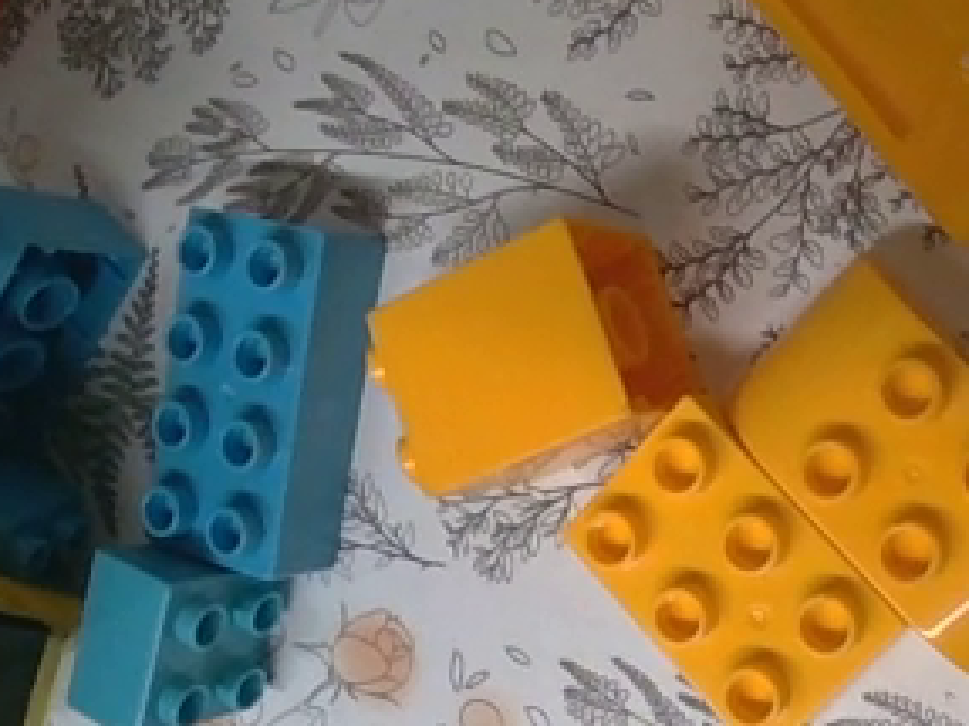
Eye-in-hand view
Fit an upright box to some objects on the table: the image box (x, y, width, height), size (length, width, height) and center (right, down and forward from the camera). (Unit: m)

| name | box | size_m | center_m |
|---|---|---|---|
| yellow toy block | [368, 219, 328, 277] | [0.042, 0.033, 0.032] | [0.011, 0.001, 0.214] |

